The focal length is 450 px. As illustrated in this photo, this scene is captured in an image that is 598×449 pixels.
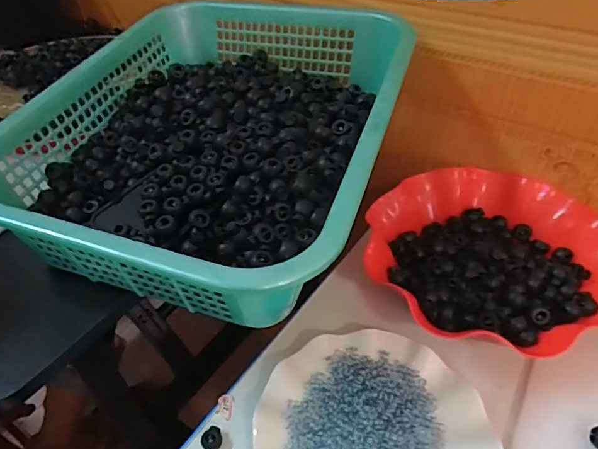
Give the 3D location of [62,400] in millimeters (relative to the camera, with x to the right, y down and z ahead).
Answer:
(-455, 338, 801)

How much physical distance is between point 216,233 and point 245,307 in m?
0.070

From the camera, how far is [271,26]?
0.539 m

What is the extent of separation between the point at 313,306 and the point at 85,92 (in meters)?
0.311

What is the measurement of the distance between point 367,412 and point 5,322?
0.309 m

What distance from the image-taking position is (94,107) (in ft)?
1.439

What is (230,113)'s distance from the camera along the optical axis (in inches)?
16.69

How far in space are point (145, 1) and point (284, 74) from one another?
33.9 cm

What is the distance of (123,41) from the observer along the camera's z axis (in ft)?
1.562

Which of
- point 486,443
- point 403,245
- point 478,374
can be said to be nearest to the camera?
point 486,443

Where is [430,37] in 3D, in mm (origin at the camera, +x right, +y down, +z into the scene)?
(132, -190, 495)

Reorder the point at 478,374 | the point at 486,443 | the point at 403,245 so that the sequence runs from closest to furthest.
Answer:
1. the point at 486,443
2. the point at 478,374
3. the point at 403,245

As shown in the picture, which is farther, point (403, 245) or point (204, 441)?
point (403, 245)

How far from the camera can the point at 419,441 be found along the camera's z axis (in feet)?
1.168

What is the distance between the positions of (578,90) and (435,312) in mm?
242

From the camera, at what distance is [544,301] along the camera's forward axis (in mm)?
422

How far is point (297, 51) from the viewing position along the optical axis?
1.785ft

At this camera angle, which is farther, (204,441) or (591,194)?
(591,194)

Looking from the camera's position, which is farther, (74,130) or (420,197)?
(420,197)

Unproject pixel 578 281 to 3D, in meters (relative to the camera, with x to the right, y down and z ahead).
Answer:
(0.256, 0.055, 0.444)

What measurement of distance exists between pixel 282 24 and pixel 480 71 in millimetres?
218

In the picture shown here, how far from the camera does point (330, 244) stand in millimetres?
263

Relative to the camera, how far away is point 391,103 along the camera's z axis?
374mm
